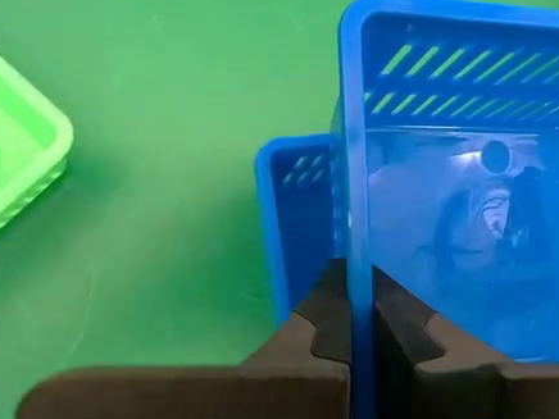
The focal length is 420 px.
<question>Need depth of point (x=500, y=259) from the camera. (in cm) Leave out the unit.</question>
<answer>15.2</answer>
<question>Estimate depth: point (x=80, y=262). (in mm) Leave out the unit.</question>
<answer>184</answer>
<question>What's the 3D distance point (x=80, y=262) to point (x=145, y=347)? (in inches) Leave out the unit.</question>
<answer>1.8</answer>
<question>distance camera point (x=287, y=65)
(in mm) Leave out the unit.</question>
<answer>205</answer>
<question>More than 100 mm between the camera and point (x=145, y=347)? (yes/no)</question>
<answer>yes</answer>
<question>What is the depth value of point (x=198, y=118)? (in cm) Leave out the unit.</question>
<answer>19.6</answer>
